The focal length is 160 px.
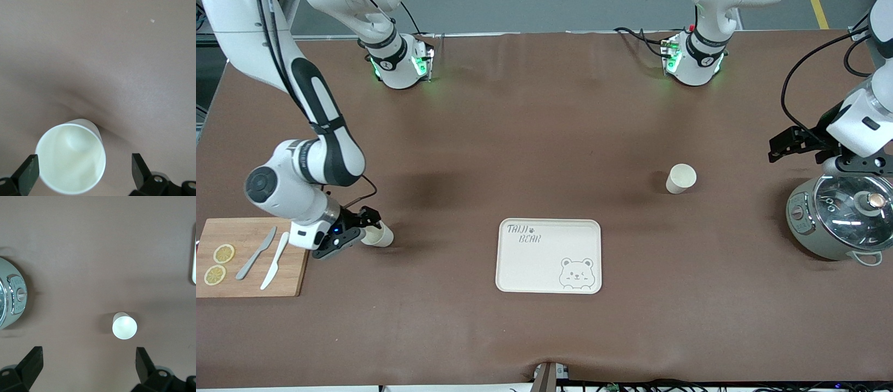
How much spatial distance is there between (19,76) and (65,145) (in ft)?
0.417

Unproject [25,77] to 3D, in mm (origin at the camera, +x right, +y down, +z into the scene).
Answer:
(-110, -32, 240)

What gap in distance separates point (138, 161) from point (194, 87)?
157 mm

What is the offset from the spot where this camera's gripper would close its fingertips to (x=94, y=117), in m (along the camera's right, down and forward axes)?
(0.009, -0.031, 0.074)

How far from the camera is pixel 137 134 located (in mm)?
235

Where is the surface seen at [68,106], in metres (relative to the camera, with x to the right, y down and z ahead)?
(-0.044, 0.013, 0.239)

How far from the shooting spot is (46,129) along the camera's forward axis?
0.243 m

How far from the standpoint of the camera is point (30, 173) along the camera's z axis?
0.424 ft

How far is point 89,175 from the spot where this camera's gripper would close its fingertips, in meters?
0.031

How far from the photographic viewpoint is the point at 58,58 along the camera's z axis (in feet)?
0.772

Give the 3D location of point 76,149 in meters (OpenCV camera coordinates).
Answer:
(-0.032, 0.078, 0.235)

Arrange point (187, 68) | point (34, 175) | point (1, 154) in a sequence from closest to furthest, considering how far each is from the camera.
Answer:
point (34, 175)
point (187, 68)
point (1, 154)

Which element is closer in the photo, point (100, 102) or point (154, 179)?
point (154, 179)

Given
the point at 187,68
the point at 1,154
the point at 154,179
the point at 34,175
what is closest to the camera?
the point at 154,179

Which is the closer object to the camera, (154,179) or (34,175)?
(154,179)

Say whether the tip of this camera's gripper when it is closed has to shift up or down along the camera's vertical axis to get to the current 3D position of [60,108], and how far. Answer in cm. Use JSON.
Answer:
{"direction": "up", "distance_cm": 4.5}

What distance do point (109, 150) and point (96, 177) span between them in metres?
0.080

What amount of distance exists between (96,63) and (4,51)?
14.5 cm

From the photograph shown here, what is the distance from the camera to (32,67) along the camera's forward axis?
238 millimetres

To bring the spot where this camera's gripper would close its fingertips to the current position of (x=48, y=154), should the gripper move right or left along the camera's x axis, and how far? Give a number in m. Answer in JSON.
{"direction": "left", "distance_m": 0.044}

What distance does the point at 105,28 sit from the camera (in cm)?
22.9

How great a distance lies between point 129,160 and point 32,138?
0.154 metres

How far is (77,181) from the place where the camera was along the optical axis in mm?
172

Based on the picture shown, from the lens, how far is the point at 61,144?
8.66 inches

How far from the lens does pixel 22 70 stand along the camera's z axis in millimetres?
240

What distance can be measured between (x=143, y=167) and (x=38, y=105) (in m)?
0.180
